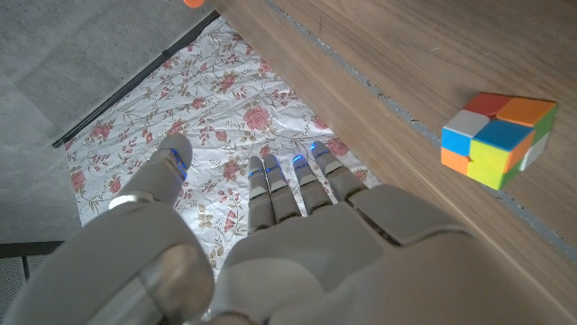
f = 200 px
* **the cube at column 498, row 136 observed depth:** 15.4cm
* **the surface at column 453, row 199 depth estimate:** 31.4cm
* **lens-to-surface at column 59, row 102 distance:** 80.4cm
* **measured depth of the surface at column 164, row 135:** 71.8cm
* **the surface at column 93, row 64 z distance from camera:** 79.2cm
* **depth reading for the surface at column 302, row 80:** 52.1cm
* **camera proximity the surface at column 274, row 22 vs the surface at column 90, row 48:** the surface at column 274, row 22
